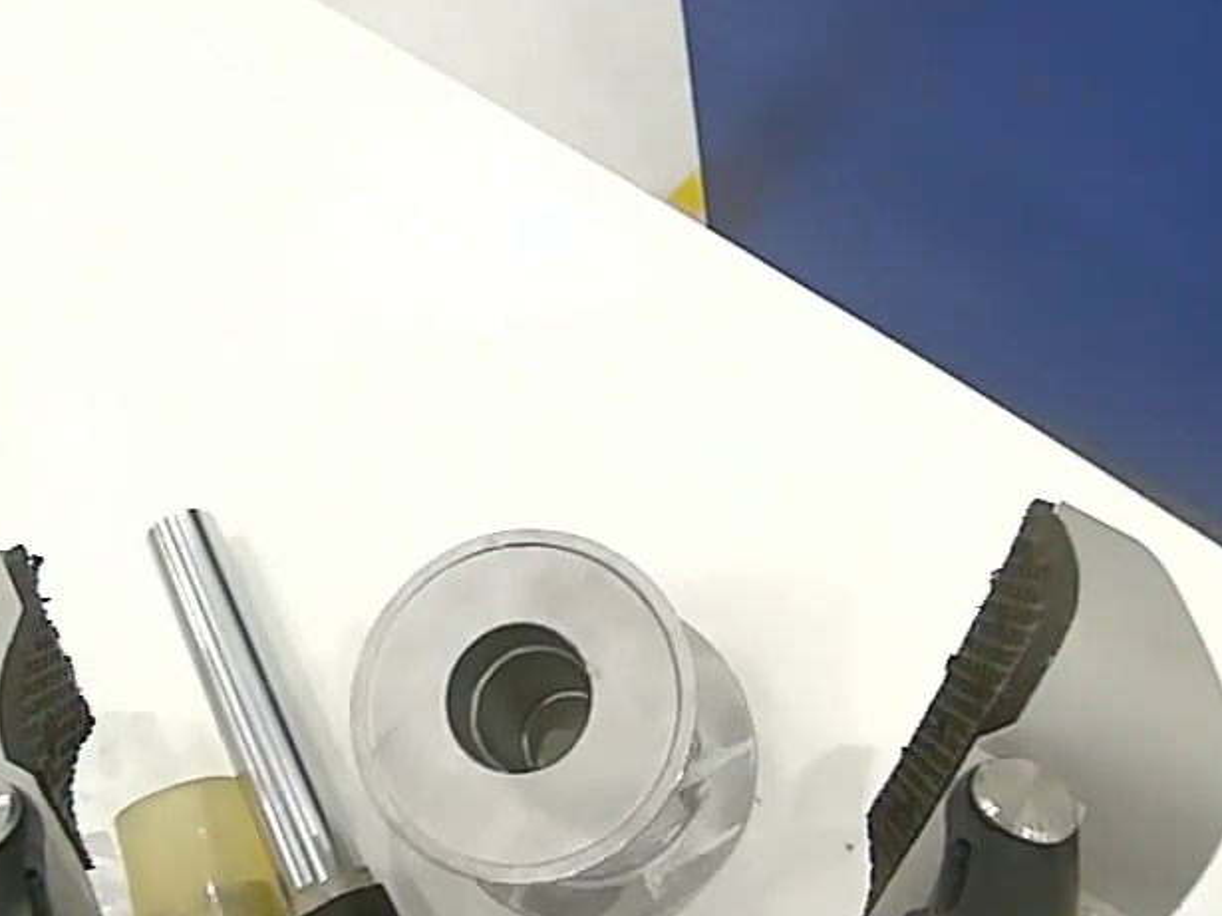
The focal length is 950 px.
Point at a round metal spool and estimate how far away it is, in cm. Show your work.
Pixel: (628, 801)
Endpoints: (476, 879), (641, 573)
Size in the image = √((641 - 476)² + (879 - 573)²) = 348 px
True size ≈ 4.2 cm
Distance = focal length × true size / size in the image = 950 × 4.2 / 348 = 11.5 cm
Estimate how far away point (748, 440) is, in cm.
19.2
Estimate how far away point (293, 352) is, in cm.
23.1
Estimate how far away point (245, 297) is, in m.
0.242
